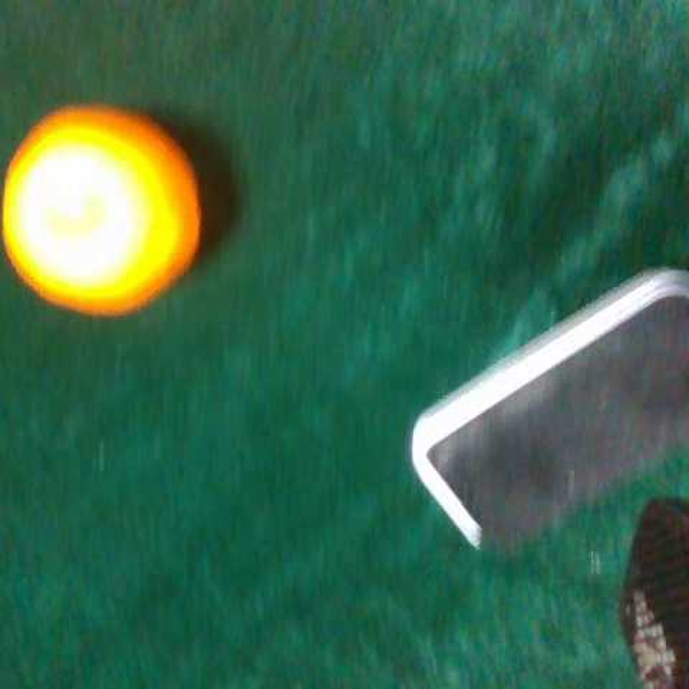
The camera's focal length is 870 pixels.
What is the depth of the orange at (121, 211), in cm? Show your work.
Real size ≈ 7.4 cm
Opposite edges: (3, 211), (198, 211)
Size in the image = 198 − 3 = 195 px
Distance from the camera = focal length × real size / size in the image = 870 × 7.4 / 195 = 33.0 cm
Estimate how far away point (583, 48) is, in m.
0.35
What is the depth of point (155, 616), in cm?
40.5
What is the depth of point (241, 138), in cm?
37.1
